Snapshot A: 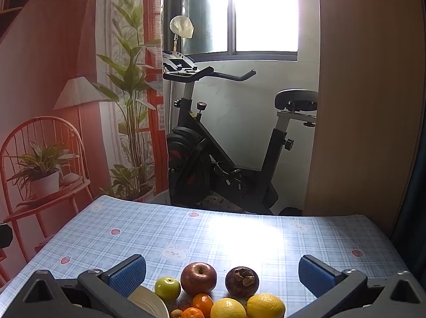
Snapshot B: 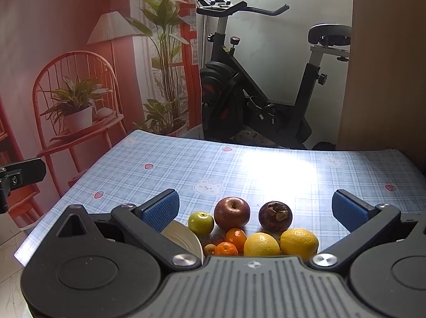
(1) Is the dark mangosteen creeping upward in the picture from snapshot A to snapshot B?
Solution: yes
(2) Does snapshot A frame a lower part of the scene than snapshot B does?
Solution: no
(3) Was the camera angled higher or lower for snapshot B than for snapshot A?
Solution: lower
